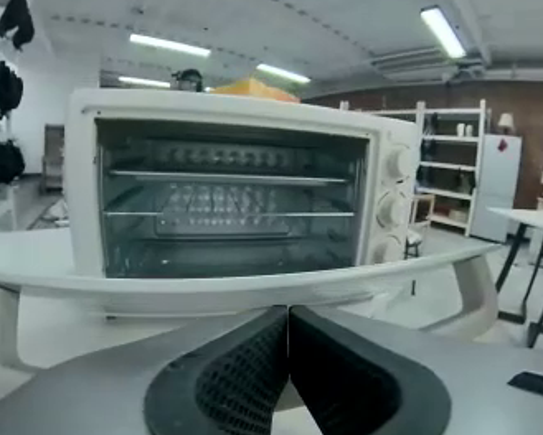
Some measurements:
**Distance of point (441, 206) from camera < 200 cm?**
Nope.

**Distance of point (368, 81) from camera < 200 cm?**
Nope.

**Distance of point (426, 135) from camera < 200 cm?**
Nope.

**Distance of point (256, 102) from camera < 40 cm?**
Yep.

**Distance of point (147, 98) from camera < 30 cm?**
Yep.

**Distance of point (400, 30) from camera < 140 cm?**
Nope.

